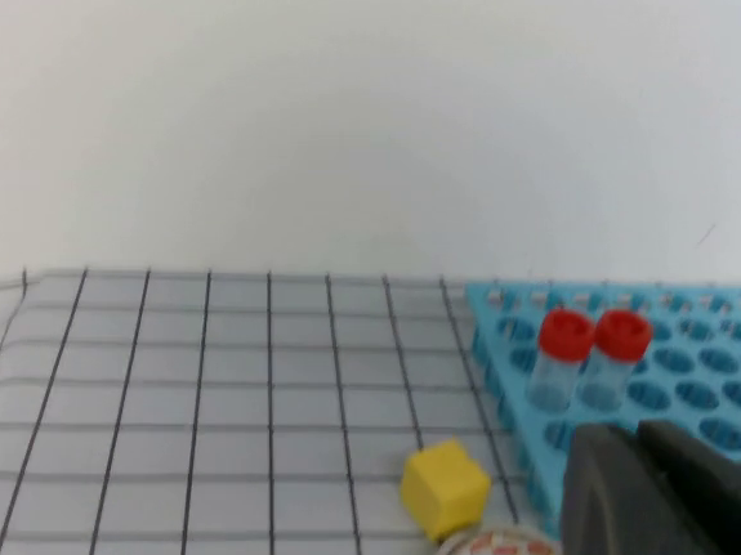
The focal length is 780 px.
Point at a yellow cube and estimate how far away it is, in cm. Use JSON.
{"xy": [445, 486], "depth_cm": 46.4}
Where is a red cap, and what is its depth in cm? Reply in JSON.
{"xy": [567, 331], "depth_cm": 47.7}
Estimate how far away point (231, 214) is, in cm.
65.6
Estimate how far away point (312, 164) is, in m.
0.63
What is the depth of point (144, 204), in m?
0.65
